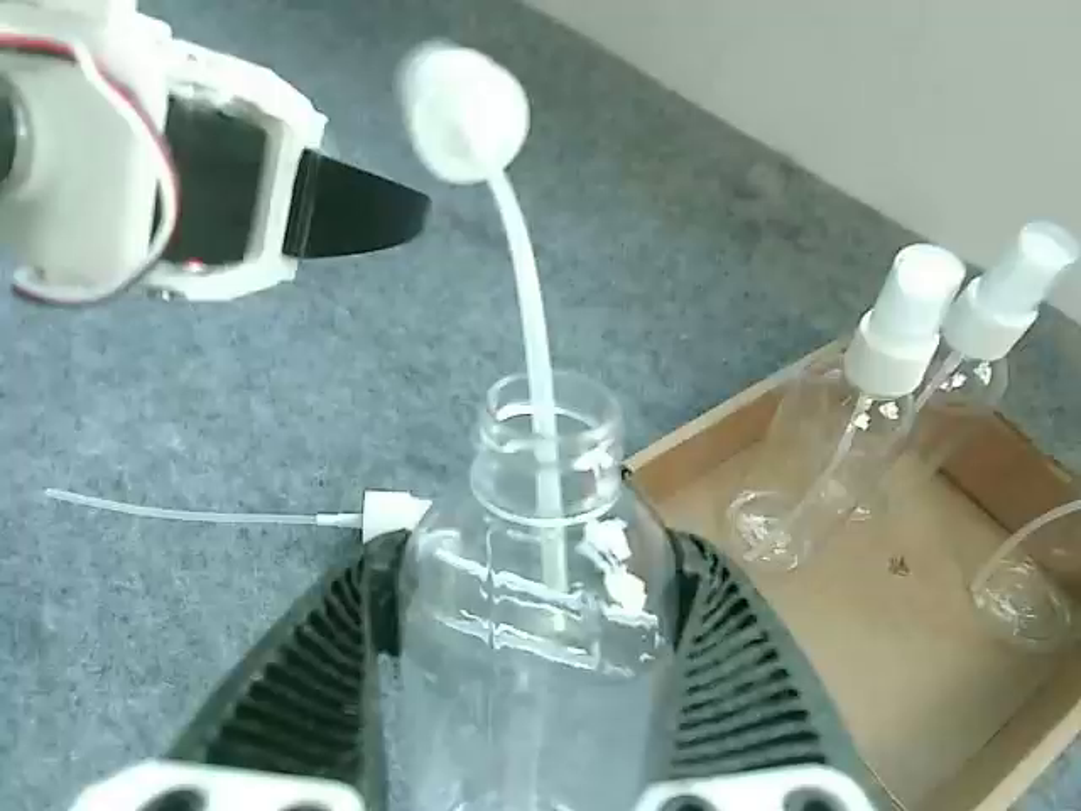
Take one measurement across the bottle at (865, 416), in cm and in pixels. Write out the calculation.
True size ≈ 3.9 cm
Opposite edges: (793, 380), (906, 437)
Apparent size = sqrt((906 - 793)^2 + (437 - 380)^2) = 127 px
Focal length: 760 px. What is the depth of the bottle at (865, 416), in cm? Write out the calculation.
Distance from the camera = focal length * true size / apparent size = 760 * 3.9 / 127 = 23.3 cm
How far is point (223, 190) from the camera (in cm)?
15.5
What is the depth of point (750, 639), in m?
0.098
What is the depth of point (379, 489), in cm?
30.6
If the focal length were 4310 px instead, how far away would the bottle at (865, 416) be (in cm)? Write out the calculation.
Distance from the camera = focal length * true size / apparent size = 4310 * 3.9 / 127 = 132.4 cm
